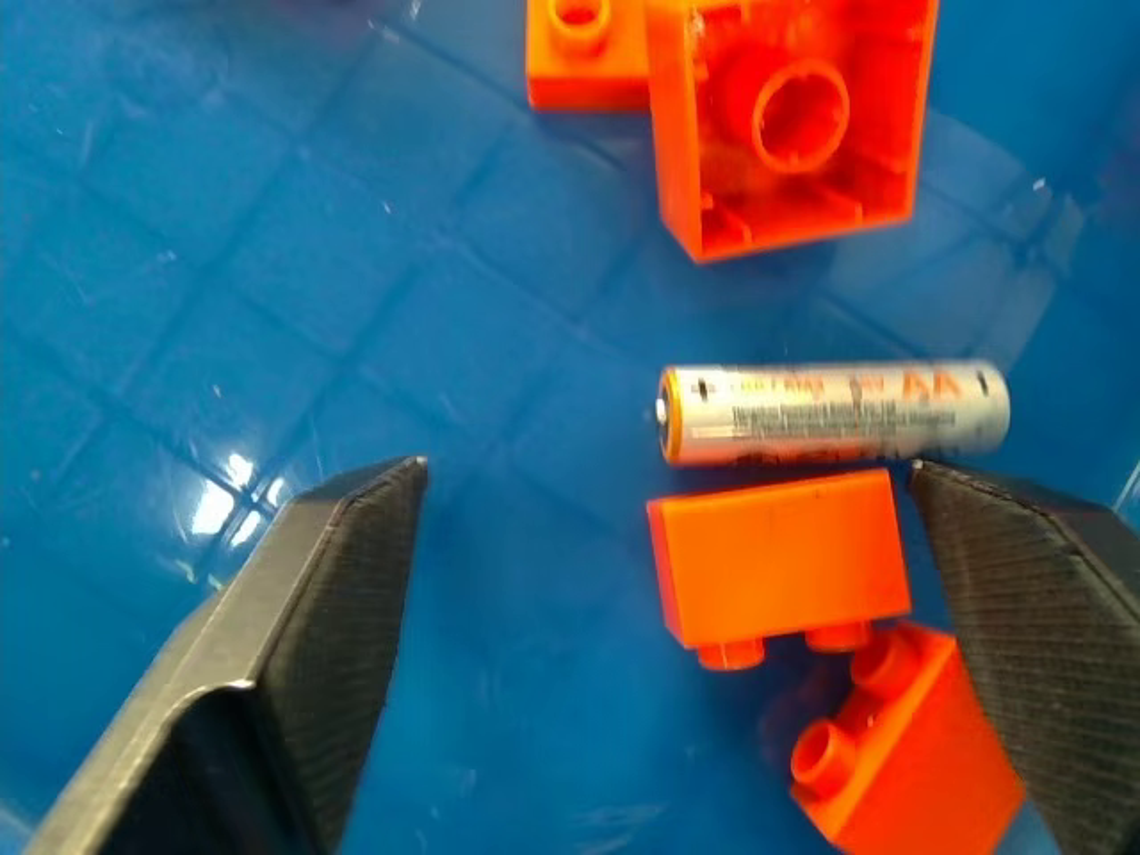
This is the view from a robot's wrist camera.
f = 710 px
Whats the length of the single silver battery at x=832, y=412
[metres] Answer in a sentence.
Physically, the single silver battery at x=832, y=412 is about 0.053 m in length.

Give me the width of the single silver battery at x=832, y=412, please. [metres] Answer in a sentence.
The physical width of the single silver battery at x=832, y=412 comes out to 0.014 m.

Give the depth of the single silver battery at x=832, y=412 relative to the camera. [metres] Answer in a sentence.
The depth at the single silver battery at x=832, y=412 is 0.104 m.

